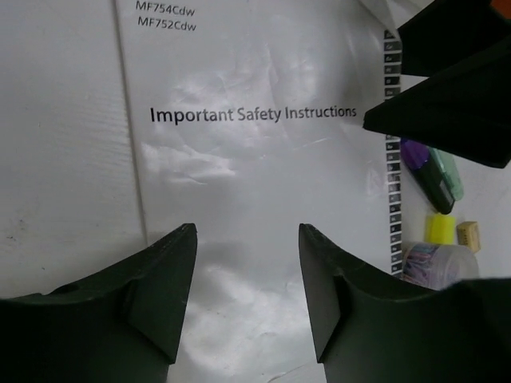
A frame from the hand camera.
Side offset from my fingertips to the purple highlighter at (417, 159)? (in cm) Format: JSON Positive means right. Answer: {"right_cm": 14.9}
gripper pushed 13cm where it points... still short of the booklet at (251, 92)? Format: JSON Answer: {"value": false}
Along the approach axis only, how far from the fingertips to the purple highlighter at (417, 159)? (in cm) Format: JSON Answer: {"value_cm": 11.8}
